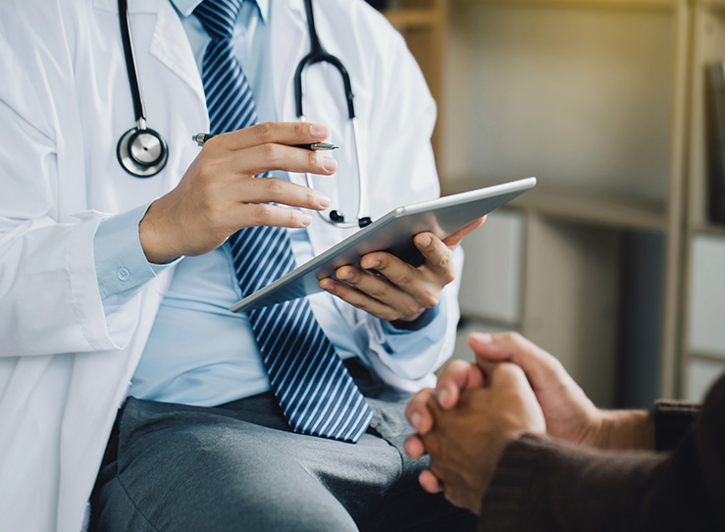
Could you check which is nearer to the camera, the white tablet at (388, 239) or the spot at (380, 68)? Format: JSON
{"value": "white tablet at (388, 239)"}
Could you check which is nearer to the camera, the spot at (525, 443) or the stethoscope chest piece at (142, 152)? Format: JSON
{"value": "spot at (525, 443)"}
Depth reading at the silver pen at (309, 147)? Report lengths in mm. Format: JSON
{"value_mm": 917}
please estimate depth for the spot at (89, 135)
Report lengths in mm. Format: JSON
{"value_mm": 1014}
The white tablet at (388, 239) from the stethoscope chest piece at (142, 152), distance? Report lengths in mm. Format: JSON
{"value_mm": 253}
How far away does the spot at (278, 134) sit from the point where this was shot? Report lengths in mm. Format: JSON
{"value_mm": 894}
